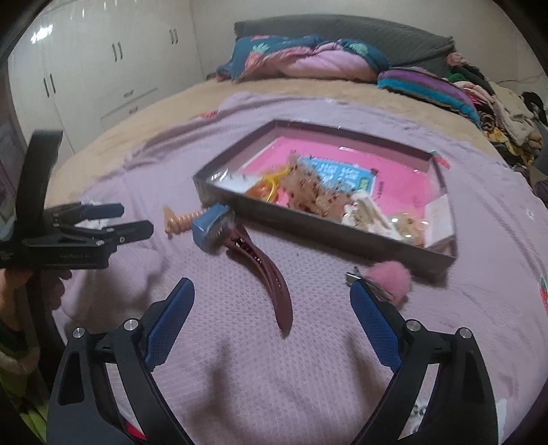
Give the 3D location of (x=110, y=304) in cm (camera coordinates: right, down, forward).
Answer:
(-17.4, 8.6, 16.5)

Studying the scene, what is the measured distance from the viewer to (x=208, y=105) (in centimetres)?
70.8

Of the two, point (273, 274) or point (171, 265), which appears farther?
point (171, 265)

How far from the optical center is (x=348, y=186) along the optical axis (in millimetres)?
259

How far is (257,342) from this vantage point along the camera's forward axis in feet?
0.470

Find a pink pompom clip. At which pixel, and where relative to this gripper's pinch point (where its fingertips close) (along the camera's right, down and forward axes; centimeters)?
[390,279], offset (9.0, 0.6, 1.0)

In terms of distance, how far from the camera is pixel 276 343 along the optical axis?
142mm

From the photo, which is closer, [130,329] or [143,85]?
[130,329]

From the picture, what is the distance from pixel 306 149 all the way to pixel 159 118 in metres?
0.715

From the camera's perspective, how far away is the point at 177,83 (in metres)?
1.965

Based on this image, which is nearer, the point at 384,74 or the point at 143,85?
the point at 384,74

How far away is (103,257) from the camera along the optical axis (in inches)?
4.64

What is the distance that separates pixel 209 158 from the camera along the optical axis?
0.344 m

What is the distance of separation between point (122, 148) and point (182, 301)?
69.1 centimetres

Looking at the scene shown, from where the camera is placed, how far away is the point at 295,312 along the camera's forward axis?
15.9 cm

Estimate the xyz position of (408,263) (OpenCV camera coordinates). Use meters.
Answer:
(0.126, 0.036, 0.162)

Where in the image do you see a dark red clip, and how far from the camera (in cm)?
(267,274), 16.7 cm

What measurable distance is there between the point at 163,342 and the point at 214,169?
0.796 feet

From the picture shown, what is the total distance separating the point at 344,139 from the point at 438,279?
274 mm
